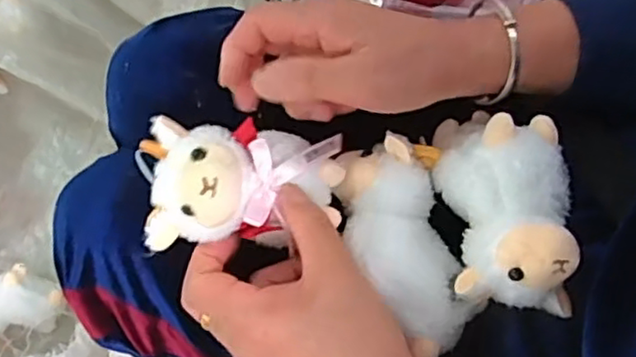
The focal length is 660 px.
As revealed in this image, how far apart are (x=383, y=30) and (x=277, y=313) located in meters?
0.160

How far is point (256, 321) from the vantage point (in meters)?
0.331

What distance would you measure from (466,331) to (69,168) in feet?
2.063

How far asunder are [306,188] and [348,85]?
0.065 meters

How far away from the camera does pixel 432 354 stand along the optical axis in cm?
37.5

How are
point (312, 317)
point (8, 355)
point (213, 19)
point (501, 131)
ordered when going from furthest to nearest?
point (8, 355), point (213, 19), point (501, 131), point (312, 317)

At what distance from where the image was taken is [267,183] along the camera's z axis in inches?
14.35

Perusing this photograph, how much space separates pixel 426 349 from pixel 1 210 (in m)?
0.700

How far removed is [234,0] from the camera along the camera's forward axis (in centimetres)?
64.8

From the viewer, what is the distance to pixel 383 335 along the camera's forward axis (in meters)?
0.340

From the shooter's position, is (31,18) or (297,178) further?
(31,18)

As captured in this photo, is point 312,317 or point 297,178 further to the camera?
point 297,178

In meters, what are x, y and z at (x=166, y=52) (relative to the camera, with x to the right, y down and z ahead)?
(-0.098, -0.082, 0.427)

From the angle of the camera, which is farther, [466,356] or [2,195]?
[2,195]

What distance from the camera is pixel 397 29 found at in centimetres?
36.0

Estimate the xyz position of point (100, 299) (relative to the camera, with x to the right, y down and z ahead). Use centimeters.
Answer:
(-13.7, 7.6, 41.4)

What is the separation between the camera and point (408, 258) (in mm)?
371

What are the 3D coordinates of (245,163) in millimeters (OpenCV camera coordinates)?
(-40, -8, 362)

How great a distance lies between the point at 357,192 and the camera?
391 millimetres

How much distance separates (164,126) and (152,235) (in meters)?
0.059

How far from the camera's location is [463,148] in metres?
0.380

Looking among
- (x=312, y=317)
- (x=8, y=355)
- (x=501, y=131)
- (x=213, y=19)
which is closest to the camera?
(x=312, y=317)

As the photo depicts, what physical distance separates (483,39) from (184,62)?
7.37 inches
